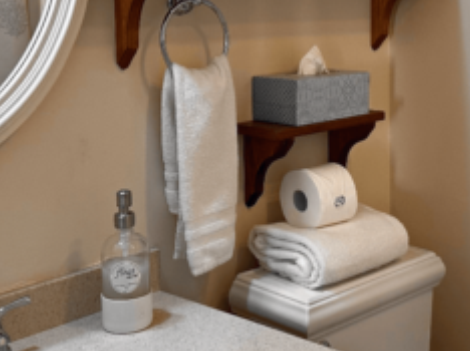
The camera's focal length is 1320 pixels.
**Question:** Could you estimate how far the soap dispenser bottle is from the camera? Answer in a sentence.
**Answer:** As far as I can tell, the soap dispenser bottle is 2.29 m from the camera.

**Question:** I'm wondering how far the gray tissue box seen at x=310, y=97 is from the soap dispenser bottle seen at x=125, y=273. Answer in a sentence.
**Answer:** The soap dispenser bottle seen at x=125, y=273 and the gray tissue box seen at x=310, y=97 are 0.52 m apart.

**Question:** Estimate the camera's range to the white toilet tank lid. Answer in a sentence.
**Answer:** The picture puts the white toilet tank lid at a depth of 2.49 m.

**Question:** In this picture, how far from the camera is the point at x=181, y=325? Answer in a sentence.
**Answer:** In this image, the depth of the point at x=181, y=325 is roughly 2.32 m.

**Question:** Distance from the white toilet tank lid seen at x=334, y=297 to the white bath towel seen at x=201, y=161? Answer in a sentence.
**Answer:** The real-world distance between the white bath towel seen at x=201, y=161 and the white toilet tank lid seen at x=334, y=297 is approximately 0.36 m.

